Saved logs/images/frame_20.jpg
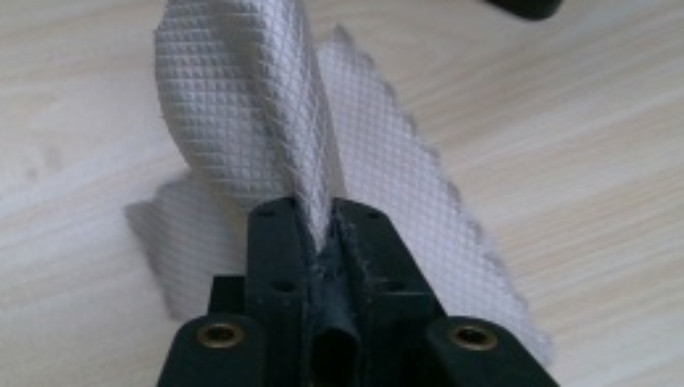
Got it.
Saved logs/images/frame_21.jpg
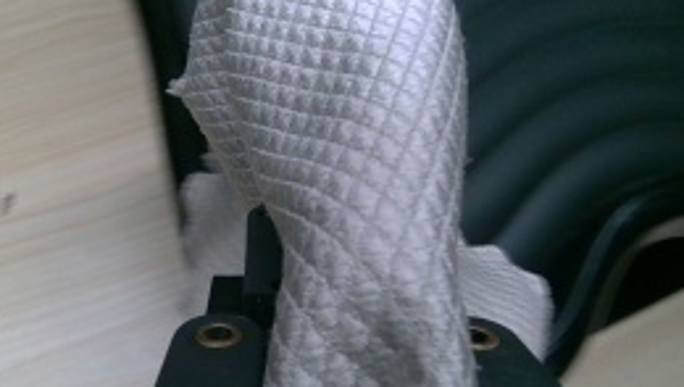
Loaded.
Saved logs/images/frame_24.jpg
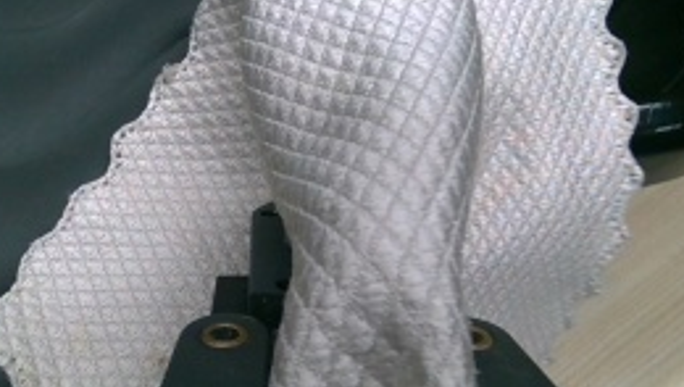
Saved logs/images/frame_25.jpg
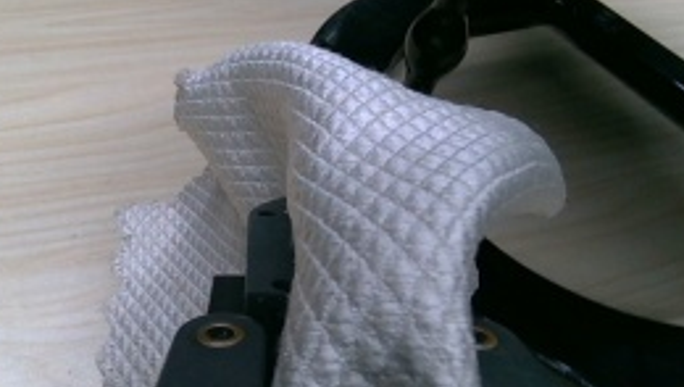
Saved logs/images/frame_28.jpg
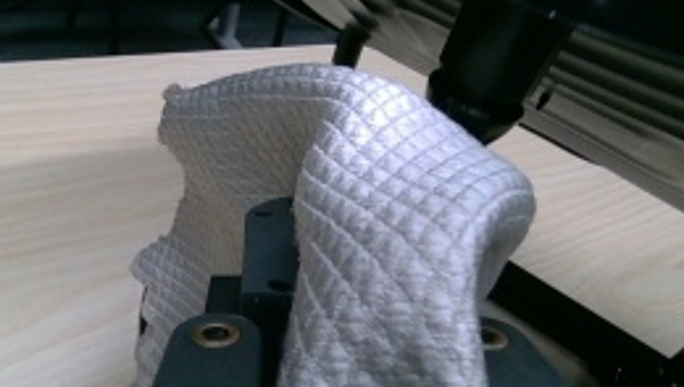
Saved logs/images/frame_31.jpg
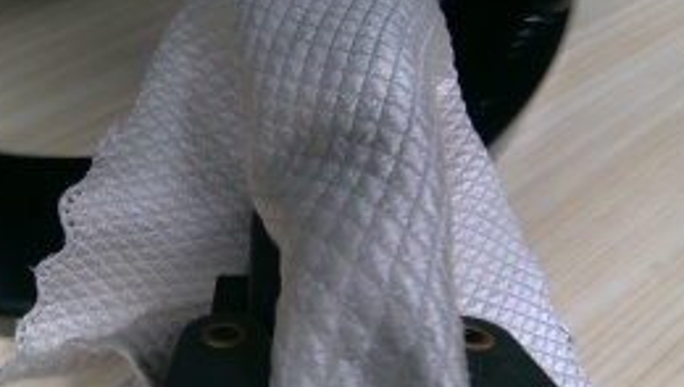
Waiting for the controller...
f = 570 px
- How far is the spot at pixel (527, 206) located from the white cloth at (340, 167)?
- The distance is about 0.082 meters.
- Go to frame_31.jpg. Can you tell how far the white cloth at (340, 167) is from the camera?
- Maybe 0.078 meters.
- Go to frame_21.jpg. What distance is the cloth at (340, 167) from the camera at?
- The depth is 0.078 meters.
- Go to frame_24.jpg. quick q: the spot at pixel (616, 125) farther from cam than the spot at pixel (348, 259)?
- Yep
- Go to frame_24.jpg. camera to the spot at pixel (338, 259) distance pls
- Roughly 0.074 meters from the viewpoint.
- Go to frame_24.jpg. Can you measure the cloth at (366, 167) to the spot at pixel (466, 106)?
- It comes to 0.019 meters.
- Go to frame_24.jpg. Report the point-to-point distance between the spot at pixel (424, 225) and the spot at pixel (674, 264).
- They're about 0.221 meters apart.
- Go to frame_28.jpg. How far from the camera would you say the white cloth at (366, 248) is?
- 0.075 meters from the camera.
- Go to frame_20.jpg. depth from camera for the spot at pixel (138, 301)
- The camera is 0.173 meters from the spot at pixel (138, 301).
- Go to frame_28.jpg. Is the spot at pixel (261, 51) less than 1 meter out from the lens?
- Yep
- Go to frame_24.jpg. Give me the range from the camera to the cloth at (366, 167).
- It's 0.078 meters away.
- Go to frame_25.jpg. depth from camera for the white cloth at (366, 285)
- 0.074 meters or so.
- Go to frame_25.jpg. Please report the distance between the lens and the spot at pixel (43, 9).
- I'd estimate 0.263 meters.
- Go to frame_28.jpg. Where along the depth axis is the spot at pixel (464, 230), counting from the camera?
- Maybe 0.076 meters.
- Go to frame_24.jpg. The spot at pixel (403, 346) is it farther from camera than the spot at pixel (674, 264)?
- Nope
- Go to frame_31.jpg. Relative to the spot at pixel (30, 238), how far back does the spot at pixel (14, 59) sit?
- Roughly 0.051 meters.
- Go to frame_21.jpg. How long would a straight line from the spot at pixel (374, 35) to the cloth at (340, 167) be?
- I'd say 0.021 meters.
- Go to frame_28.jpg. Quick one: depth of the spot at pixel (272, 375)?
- That's 0.074 meters.
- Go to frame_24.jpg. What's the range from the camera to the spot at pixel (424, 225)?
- That's 0.075 meters.
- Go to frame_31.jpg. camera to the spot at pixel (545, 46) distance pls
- Roughly 0.176 meters.
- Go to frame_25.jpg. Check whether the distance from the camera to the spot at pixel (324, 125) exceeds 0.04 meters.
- Yep
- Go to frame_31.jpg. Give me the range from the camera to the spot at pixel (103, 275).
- Maybe 0.099 meters.
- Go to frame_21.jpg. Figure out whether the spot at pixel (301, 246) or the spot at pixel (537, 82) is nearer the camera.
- The spot at pixel (301, 246) is closer.
